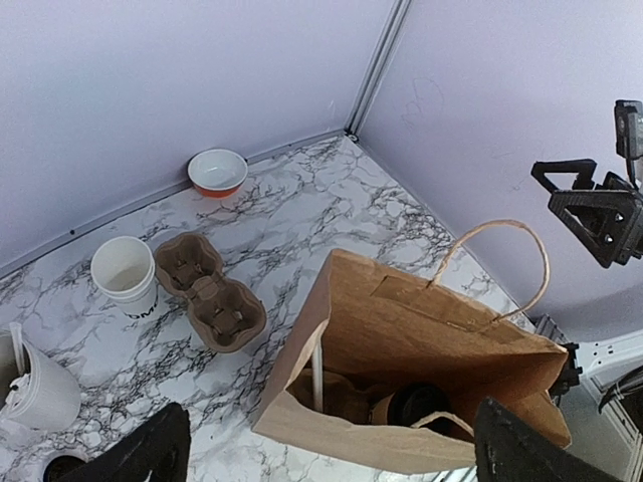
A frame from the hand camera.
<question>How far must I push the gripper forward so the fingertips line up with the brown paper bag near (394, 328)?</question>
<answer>21.6 cm</answer>
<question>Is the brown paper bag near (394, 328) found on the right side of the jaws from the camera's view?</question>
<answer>yes</answer>
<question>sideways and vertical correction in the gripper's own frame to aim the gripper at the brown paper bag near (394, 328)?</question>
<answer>6.8 cm to the right; 13.5 cm down</answer>
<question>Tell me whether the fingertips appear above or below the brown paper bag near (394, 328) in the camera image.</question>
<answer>below</answer>
